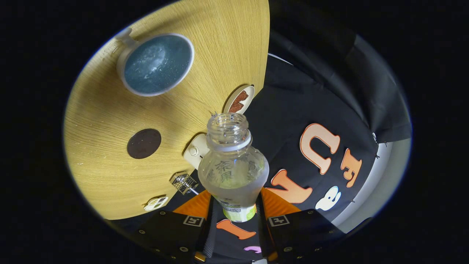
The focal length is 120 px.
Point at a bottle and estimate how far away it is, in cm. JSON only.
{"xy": [233, 166], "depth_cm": 8.5}
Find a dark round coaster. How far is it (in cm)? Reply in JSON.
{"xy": [144, 143], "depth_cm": 22.9}
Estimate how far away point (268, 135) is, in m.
0.686
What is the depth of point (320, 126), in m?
0.680
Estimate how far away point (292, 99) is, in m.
0.741
